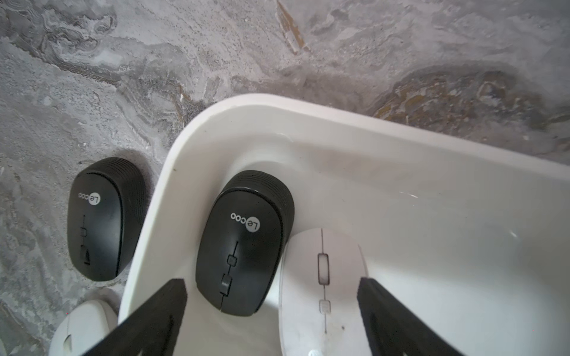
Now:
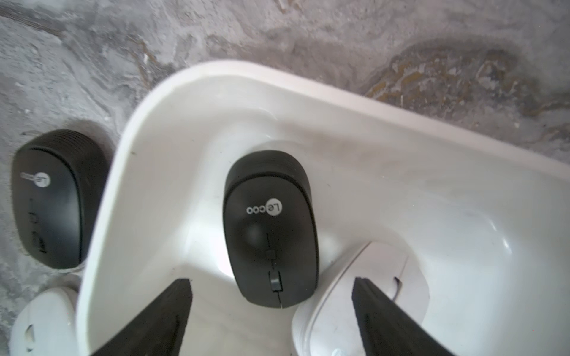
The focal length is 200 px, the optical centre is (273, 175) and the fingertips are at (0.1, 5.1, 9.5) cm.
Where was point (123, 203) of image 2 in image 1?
[163, 213]
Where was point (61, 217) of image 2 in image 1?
[106, 232]
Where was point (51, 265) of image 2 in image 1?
[91, 278]
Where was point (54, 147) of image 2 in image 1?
[106, 171]
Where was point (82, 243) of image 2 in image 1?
[120, 255]
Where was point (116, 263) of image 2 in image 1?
[154, 267]
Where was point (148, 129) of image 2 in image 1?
[187, 151]
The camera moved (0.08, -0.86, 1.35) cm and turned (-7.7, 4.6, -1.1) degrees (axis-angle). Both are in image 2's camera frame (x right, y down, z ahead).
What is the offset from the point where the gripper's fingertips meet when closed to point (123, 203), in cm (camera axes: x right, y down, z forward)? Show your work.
Same point in image 1: (163, 213)
Lens distortion: small
Corrected for the turn = (163, 213) rotated by (7.7, -4.6, 1.1) degrees = (143, 185)
Shift in x = 143 - 123 = 20 px
Pixels from centre = 143 - 273 = -130 px
Depth = (focal length * move right - pixels from centre * move ahead) / shift = (200 * 0.08 - (-130) * 1.35) / 20 = (16 - (-175.5)) / 20 = 191.5 / 20 = 9.6 cm
Right of the camera = (x - centre x) * depth / focal length = (123 - 273) * 9.6 / 200 = -7.2 cm
Down from the camera = (y - centre y) * depth / focal length = (203 - 175) * 9.6 / 200 = 1.3 cm
Offset = (right, down, depth) - fingertips = (-7.2, 1.3, 9.6) - (0.1, 5.1, 9.5) = (-7.3, -3.8, 0.1) cm
Between the fingers? no
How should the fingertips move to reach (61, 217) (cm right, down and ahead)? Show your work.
Same point in image 1: (106, 232)
Lens distortion: small
Corrected for the turn = (106, 232) rotated by (7.7, -4.6, 1.1) degrees = (81, 203)
Shift in x = 81 - 61 = 20 px
Pixels from centre = 81 - 273 = -192 px
Depth = (focal length * move right - pixels from centre * move ahead) / shift = (200 * 0.08 - (-192) * 1.35) / 20 = (16 - (-259.2)) / 20 = 275.2 / 20 = 13.8 cm
Right of the camera = (x - centre x) * depth / focal length = (61 - 273) * 13.8 / 200 = -14.6 cm
Down from the camera = (y - centre y) * depth / focal length = (217 - 175) * 13.8 / 200 = 2.9 cm
Offset = (right, down, depth) - fingertips = (-14.6, 2.9, 13.8) - (0.1, 5.1, 9.5) = (-14.7, -2.2, 4.3) cm
Between the fingers? no
